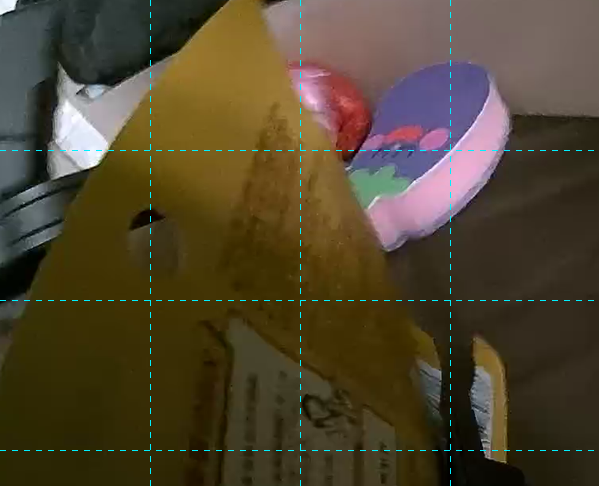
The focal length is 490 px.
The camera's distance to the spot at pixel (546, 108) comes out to 9 inches.
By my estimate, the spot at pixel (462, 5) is 8 inches from the camera.
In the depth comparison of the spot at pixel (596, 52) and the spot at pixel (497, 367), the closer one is the spot at pixel (497, 367).
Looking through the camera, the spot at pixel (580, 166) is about 7 inches away.
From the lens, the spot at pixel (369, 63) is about 11 inches away.
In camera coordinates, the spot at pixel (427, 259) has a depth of 7 inches.
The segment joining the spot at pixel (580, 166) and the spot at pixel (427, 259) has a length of 3 inches.
